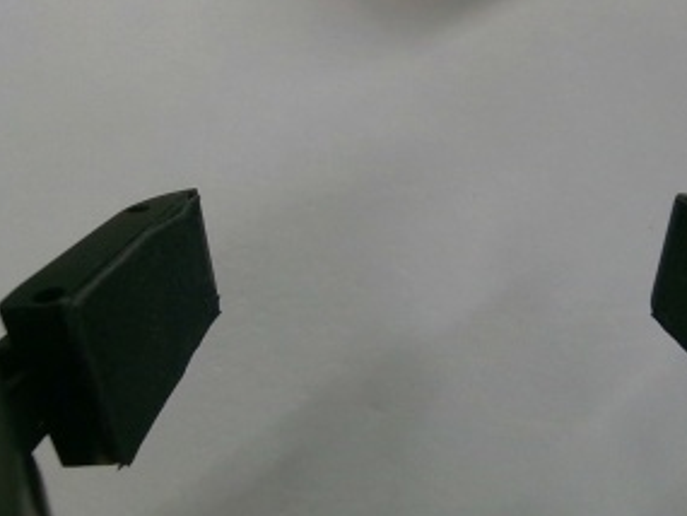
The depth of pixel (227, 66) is 8 in.
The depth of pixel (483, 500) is 5 in.
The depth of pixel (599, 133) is 7 in.
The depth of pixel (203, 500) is 5 in.
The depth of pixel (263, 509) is 5 in.
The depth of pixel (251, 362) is 6 in.
